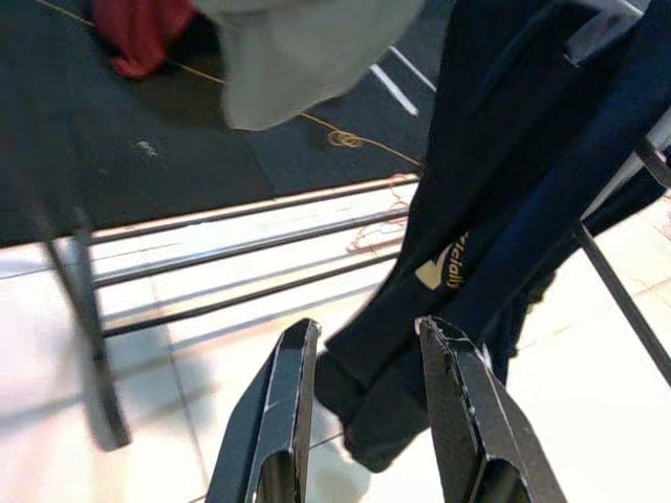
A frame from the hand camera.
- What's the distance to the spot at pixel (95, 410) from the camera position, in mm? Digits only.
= 759
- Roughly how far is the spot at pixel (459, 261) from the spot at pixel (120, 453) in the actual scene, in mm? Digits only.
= 694
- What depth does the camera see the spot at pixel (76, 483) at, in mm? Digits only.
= 699
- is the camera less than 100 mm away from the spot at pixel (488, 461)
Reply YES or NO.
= YES
